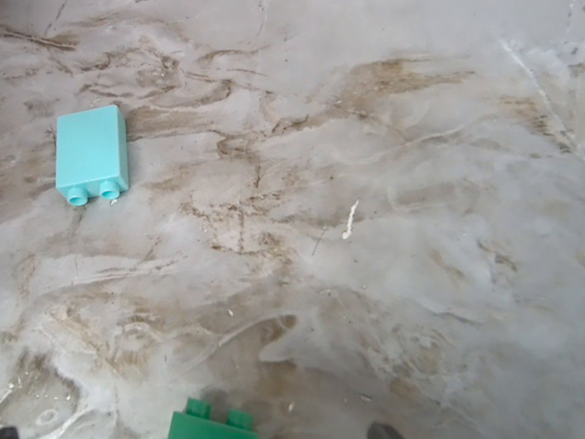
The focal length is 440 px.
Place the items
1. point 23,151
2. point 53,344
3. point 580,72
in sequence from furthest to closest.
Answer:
point 580,72, point 23,151, point 53,344

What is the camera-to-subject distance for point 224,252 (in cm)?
19.5

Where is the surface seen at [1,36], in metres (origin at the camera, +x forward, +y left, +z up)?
(0.233, 0.177, 0.105)

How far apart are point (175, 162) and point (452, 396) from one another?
146 mm

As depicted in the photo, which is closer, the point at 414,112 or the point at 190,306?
the point at 190,306

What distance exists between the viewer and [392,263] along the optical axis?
19.7 cm

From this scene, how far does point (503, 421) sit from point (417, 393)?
0.029 meters

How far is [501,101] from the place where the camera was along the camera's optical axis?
22.8 cm

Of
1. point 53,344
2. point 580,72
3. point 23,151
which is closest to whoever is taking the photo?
point 53,344

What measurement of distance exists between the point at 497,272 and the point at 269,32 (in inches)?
6.03

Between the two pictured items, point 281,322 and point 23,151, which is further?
point 23,151

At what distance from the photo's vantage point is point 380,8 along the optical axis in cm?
24.7

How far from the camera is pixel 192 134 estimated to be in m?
0.215

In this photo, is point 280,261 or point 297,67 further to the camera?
point 297,67

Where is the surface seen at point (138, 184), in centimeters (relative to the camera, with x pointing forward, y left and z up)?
(20.4, 7.6, 1.6)

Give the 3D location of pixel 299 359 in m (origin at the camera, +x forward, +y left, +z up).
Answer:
(0.181, -0.001, -0.051)

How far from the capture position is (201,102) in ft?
0.730

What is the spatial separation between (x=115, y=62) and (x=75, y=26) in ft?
0.131

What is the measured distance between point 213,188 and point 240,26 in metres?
0.094

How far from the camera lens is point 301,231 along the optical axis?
20.0 cm

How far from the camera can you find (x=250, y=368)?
17.9cm

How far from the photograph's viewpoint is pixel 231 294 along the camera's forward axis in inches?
7.41

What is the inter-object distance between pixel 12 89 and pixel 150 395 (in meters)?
0.176
